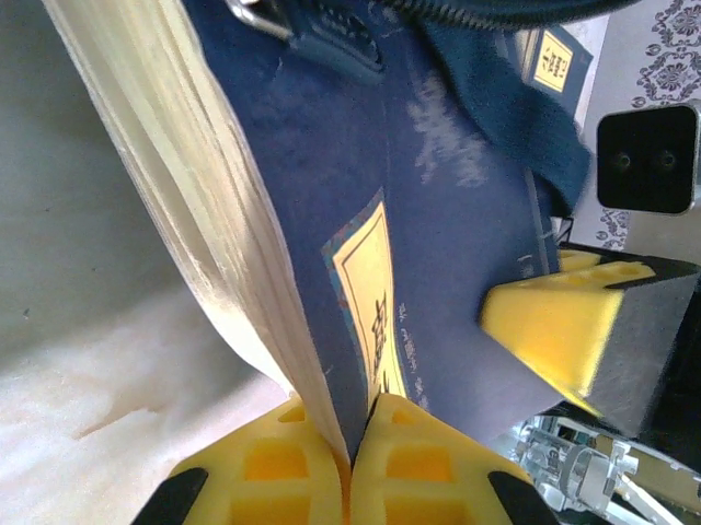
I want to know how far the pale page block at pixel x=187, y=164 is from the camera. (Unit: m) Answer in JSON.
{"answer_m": 0.06}
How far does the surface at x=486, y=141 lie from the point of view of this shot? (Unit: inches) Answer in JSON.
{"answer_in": 5}
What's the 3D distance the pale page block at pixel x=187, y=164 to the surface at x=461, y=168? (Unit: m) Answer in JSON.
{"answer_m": 0.09}
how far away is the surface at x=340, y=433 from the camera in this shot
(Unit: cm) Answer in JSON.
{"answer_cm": 8}
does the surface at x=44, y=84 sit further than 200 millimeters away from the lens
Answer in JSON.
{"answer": false}
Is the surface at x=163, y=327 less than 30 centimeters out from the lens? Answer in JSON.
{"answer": true}
